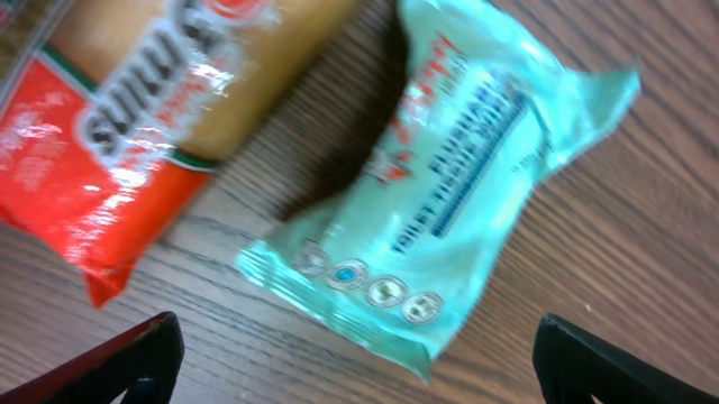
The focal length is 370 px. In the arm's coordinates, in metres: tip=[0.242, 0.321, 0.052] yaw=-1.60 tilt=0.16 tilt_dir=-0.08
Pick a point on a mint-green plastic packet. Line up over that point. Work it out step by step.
Mint-green plastic packet: at (378, 262)
Going straight down, the gripper lands at: (355, 245)
Error right in the image: about 0.007 m
Error up in the image: about 0.012 m (measured in the arm's xy plane; from this camera angle, the point appears below the landing spot)
Image right, in the arm's axes = (cos(yaw), sin(yaw)) = (cos(-1.60), sin(-1.60)) = (-0.029, -1.000)
Image up, in the arm's axes = (-sin(yaw), cos(yaw)) = (1.000, -0.029)
Move = error right * image right + error up * image up = 0.007 * (-0.029, -1.000) + 0.012 * (1.000, -0.029) = (0.012, -0.007) m
Target = tip + move = (0.242, 0.321) + (0.012, -0.007) = (0.254, 0.314) m
Length of the move = sqrt(0.012^2 + (-0.007)^2) = 0.014 m
Lined up to begin with (within 0.02 m)? 0.014 < 0.02, so yes
